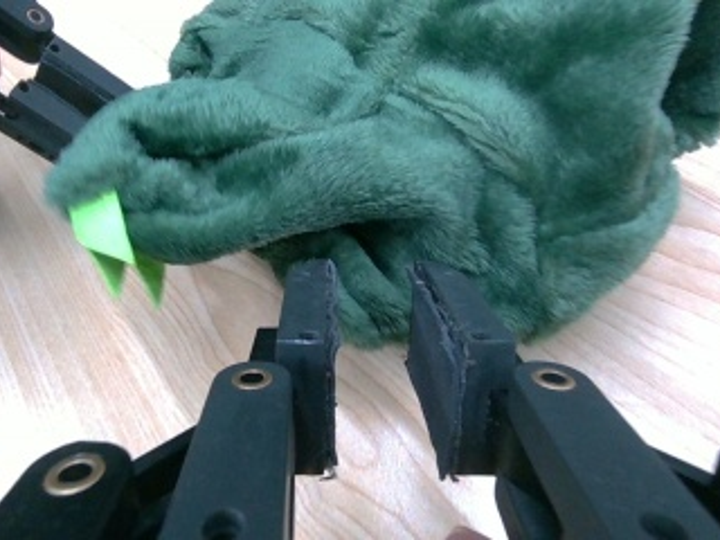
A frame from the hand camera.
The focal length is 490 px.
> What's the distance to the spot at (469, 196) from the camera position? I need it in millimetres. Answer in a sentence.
In this image, the depth of the spot at (469, 196) is roughly 122mm.
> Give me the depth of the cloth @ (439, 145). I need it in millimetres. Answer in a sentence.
In this image, the depth of the cloth @ (439, 145) is roughly 120mm.
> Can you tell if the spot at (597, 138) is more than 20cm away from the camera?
no
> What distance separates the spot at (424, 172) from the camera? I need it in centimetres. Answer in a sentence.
From the lens, the spot at (424, 172) is about 11.7cm away.
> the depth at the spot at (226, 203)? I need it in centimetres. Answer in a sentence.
From the viewpoint of this photo, the spot at (226, 203) is 12.7cm away.
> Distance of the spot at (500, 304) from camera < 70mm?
no
